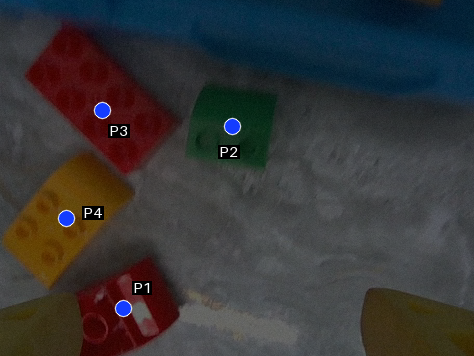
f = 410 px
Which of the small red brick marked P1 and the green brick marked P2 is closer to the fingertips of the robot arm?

The green brick.

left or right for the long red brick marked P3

Left.

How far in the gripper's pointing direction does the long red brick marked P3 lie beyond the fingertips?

Roughly 3.7 inches.

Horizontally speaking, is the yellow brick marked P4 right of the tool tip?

No.

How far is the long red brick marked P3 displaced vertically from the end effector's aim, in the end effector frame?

0.6 inches up.

